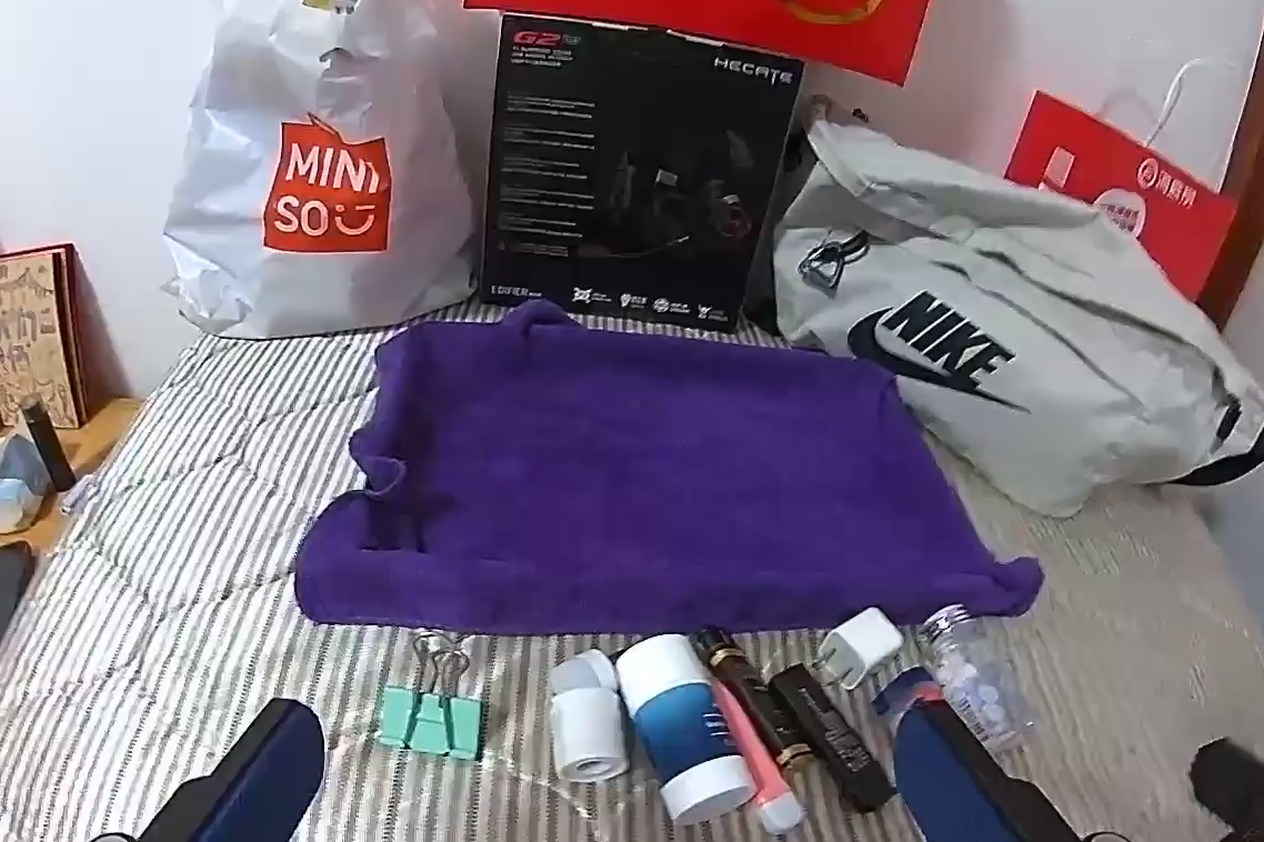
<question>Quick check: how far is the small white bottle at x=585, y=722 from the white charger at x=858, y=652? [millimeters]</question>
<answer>About 135 mm.</answer>
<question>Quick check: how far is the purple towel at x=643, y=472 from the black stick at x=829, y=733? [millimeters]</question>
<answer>About 186 mm.</answer>
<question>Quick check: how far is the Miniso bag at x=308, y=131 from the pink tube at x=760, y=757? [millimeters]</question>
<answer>About 430 mm.</answer>
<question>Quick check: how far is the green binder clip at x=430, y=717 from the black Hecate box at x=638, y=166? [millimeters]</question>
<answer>About 387 mm.</answer>
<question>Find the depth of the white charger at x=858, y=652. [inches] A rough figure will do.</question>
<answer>12 in.</answer>
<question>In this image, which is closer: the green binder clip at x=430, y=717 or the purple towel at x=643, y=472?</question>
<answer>Should be the green binder clip.</answer>
